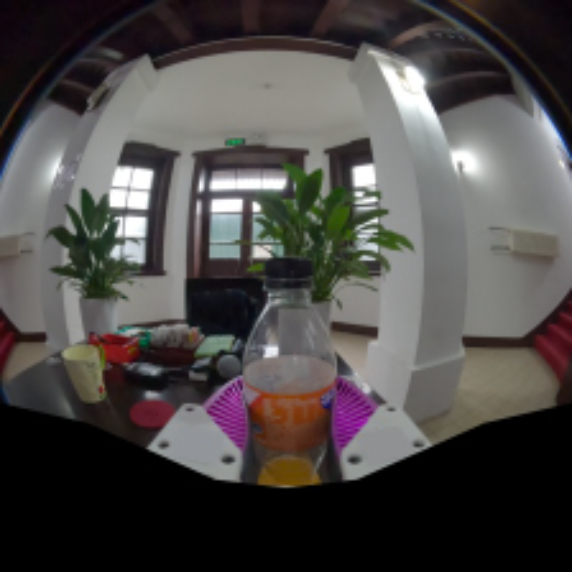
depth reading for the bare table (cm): no bare table visible
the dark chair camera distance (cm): 102
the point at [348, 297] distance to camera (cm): 347
